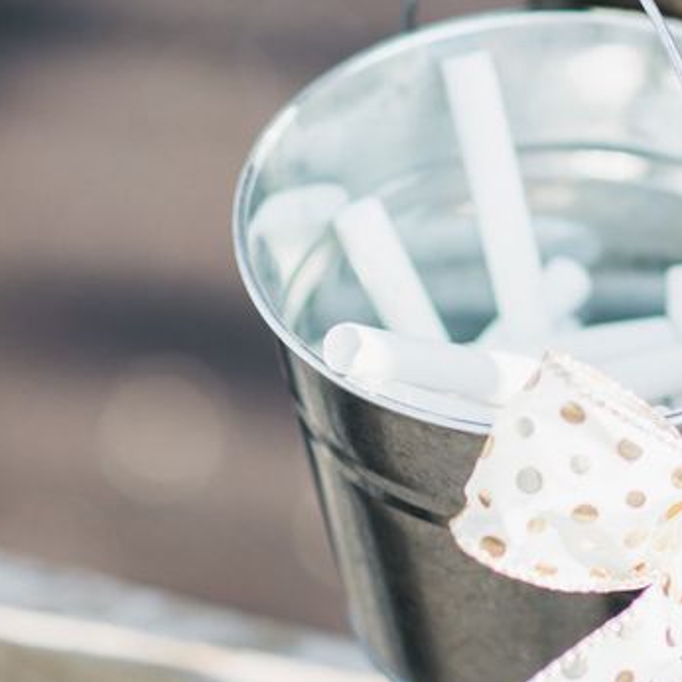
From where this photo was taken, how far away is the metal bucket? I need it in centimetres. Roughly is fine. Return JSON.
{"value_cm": 74}
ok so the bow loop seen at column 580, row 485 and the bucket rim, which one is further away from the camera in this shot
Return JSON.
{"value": "bucket rim"}
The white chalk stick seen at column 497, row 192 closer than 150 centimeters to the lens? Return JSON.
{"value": true}
